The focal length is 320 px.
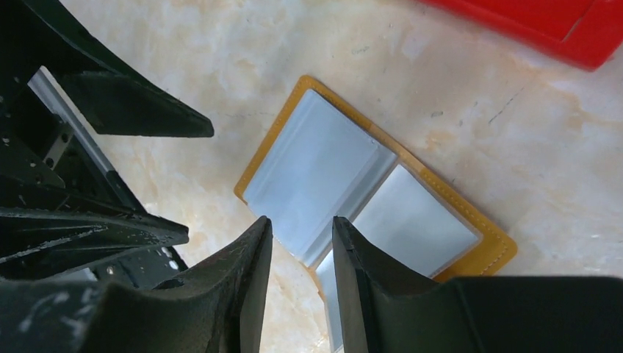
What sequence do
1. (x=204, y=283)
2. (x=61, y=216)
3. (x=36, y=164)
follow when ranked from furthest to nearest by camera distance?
(x=36, y=164) > (x=61, y=216) > (x=204, y=283)

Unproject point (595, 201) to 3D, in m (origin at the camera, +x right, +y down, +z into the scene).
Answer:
(0.126, 0.010, 0.139)

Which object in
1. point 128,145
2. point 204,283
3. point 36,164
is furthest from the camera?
point 128,145

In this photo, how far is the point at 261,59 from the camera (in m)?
0.24

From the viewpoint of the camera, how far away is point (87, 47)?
163mm

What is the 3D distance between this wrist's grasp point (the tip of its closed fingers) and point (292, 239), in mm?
65

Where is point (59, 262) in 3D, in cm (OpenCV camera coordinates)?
(-12.4, 4.1, 15.4)

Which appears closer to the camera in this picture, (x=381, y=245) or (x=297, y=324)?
(x=381, y=245)

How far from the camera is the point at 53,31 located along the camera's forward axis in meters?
0.15

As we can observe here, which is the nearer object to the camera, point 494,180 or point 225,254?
point 225,254

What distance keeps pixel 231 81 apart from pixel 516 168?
8.08 inches

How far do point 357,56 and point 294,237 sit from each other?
0.12 m

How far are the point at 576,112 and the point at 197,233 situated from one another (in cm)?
27.1

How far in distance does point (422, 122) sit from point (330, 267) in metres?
0.10

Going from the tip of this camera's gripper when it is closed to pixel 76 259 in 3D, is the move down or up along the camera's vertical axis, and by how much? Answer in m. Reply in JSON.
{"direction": "down", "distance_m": 0.020}

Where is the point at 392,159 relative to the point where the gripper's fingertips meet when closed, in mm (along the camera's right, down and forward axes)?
(49, -31, 28)

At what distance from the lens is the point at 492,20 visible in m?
0.13

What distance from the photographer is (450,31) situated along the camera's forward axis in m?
0.17

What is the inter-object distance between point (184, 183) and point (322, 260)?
0.16 meters

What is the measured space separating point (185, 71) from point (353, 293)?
264 millimetres

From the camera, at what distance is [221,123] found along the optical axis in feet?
0.85

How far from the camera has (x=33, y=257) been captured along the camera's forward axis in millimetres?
151

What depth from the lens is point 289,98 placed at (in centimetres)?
22.3

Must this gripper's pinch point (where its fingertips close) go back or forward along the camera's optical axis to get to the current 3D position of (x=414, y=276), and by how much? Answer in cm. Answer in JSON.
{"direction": "back", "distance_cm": 6.9}

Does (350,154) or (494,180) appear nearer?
(494,180)

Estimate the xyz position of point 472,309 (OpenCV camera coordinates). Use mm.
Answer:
(17, 14, 34)

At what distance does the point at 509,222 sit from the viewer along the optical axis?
0.16m
